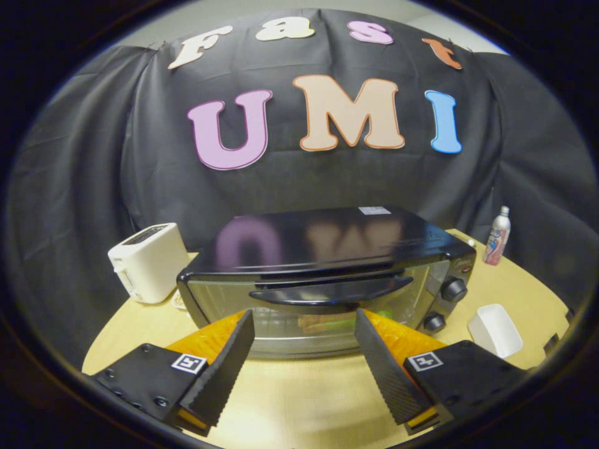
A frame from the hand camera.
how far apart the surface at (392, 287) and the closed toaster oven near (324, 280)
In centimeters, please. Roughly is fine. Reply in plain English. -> The distance separating the surface at (392, 287) and the closed toaster oven near (324, 280) is roughly 6 cm.
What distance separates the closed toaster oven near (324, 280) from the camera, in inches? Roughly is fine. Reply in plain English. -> The depth of the closed toaster oven near (324, 280) is 6 in.
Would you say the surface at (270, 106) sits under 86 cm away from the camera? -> yes
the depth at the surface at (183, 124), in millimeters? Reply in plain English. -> The depth of the surface at (183, 124) is 535 mm.
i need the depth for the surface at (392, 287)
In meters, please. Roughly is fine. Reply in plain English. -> Along the camera's viewing axis, the surface at (392, 287) is 0.15 m out.
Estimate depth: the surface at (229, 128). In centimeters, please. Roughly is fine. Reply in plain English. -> From the viewpoint of this photo, the surface at (229, 128) is 55 cm away.
